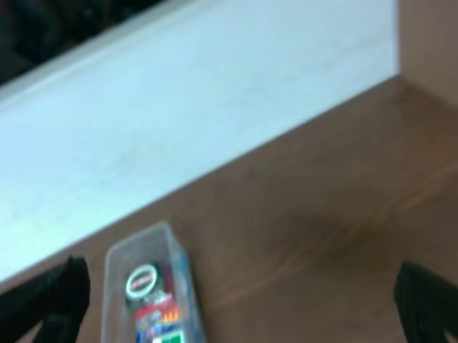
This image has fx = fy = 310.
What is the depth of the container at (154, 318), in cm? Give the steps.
Physical span ≈ 15.0 cm
Edge pixels: (104, 282), (192, 282)
Span in the image = 192 - 104 = 88 px
Distance = focal length · physical span / span in the image = 310 · 15.0 / 88 = 52.8 cm
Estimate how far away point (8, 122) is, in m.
0.573
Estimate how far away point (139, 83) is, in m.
0.605
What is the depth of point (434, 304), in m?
0.076
